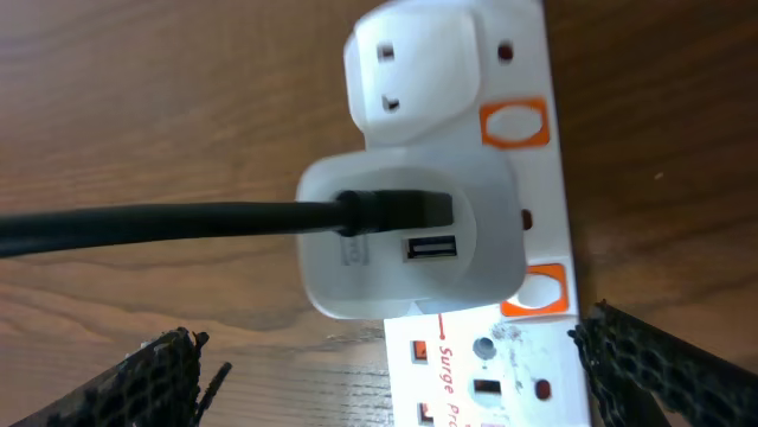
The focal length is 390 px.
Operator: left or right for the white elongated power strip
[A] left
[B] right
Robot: [B]
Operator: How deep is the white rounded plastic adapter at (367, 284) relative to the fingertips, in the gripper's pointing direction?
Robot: 0.8 inches
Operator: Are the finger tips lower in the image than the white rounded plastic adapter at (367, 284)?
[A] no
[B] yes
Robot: [B]
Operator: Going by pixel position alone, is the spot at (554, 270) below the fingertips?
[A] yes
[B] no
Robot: [B]
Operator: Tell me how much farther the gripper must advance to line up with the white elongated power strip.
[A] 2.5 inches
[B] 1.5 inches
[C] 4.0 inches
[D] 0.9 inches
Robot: [D]
